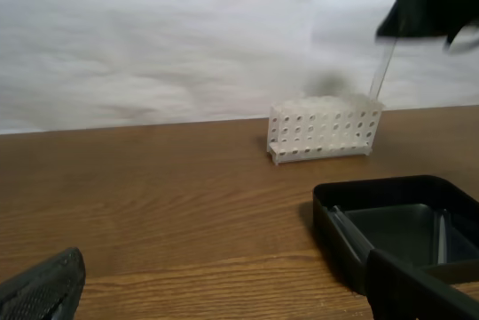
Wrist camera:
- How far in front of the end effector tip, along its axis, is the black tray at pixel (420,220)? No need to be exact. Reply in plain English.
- The gripper's remaining advance to be level with the black tray at pixel (420,220) is 0.23 m.
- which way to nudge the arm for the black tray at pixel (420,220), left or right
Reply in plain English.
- Horizontally, the black tray at pixel (420,220) is offset from the gripper to the right.
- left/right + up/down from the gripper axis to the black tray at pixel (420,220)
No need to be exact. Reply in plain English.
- The in-plane displacement from the gripper axis to the black tray at pixel (420,220) amounts to 0.24 m right and 0.15 m down.
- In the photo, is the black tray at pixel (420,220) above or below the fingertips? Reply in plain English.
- In the photo, the black tray at pixel (420,220) is above the fingertips.
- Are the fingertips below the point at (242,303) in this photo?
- No.
